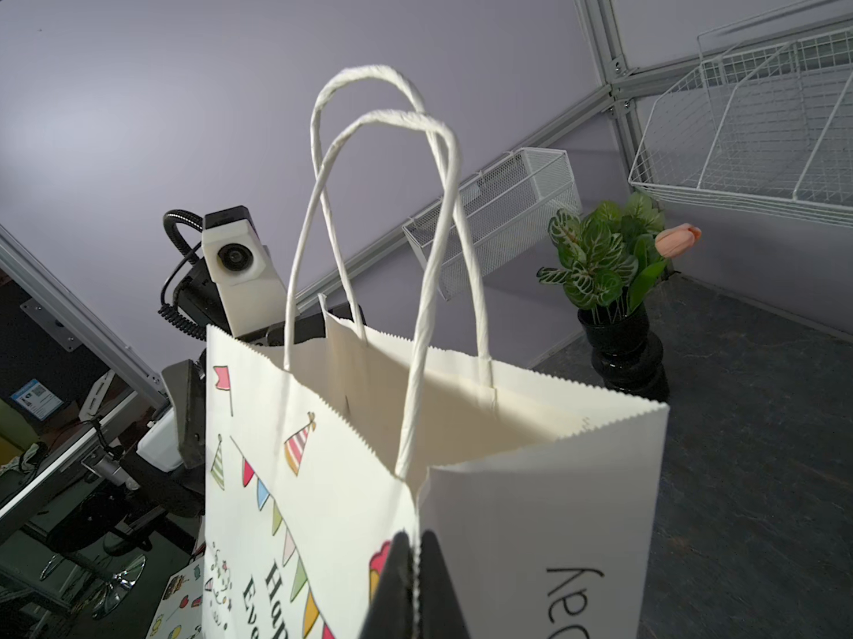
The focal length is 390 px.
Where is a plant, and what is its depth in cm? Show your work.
Location: (612, 263)
Endpoints: (558, 212), (654, 284)
Size in pixels = √((654 - 558)² + (284 - 212)²) = 120 px
Real size ≈ 15.6 cm
Depth = focal length · real size / size in pixels = 390 · 15.6 / 120 = 50.7 cm
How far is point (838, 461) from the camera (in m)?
0.455
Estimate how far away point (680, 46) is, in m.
0.559
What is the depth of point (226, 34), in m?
0.583
